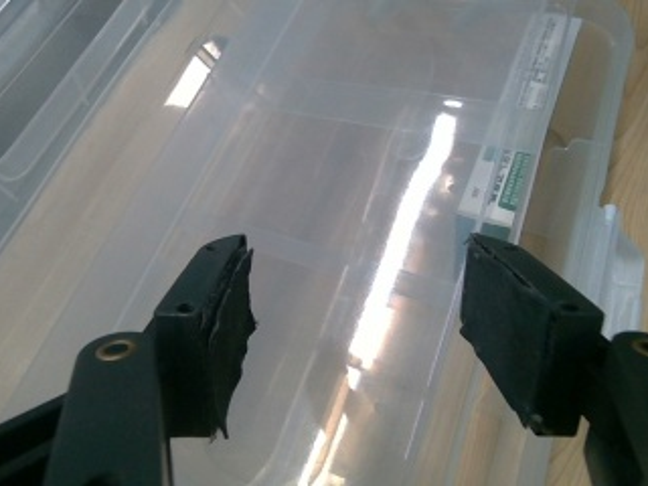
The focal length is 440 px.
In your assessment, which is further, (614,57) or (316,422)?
(614,57)

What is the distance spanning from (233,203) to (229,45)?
0.197 m

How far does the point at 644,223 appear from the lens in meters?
0.282

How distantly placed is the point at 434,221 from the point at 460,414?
12.9cm

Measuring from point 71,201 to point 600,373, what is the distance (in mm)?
446

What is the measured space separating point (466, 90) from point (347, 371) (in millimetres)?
242

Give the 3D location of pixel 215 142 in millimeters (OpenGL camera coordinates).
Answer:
(-99, 92, -400)

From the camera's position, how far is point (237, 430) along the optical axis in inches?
11.18

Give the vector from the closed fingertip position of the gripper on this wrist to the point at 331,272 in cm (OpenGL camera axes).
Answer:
(-0.2, -1.4, -20.3)

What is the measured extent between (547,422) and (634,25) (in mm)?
397

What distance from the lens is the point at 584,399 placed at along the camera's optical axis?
0.073 m

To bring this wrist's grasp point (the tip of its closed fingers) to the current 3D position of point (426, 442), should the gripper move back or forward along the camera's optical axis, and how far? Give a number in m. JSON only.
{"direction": "forward", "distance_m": 0.143}

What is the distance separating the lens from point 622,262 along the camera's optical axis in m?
0.211

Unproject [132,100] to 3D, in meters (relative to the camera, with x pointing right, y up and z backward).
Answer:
(-0.201, 0.150, -0.454)

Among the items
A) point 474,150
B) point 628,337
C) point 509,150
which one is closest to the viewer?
point 628,337

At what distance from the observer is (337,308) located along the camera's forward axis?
11.97 inches

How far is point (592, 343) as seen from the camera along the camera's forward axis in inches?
2.82

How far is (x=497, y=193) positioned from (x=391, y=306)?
0.377 feet

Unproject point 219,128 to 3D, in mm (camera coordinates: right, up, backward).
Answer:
(-97, 106, -406)

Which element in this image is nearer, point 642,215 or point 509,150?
point 509,150

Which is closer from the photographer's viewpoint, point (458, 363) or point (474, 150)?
point (458, 363)

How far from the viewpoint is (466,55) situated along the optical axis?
37.4 cm

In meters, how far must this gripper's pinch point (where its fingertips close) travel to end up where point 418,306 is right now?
0.189

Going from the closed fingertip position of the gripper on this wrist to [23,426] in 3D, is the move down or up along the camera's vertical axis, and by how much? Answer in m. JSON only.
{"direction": "down", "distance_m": 0.019}

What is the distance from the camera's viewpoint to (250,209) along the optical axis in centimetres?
35.7

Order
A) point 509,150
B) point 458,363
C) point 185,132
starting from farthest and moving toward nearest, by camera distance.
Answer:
1. point 185,132
2. point 458,363
3. point 509,150

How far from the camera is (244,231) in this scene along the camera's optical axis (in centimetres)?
35.0
